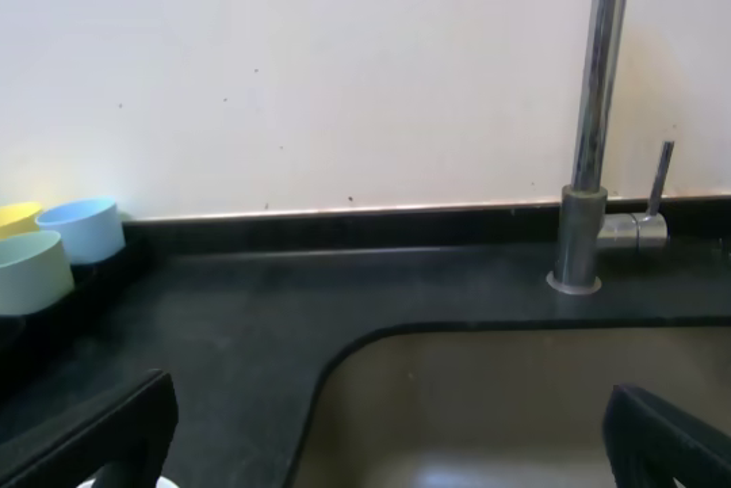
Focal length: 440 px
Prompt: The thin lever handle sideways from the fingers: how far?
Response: 21.0 centimeters to the right

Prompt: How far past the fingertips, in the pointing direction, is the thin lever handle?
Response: 27.4 centimeters

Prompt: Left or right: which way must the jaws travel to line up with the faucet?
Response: Right

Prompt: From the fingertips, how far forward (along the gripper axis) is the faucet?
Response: 25.7 centimeters

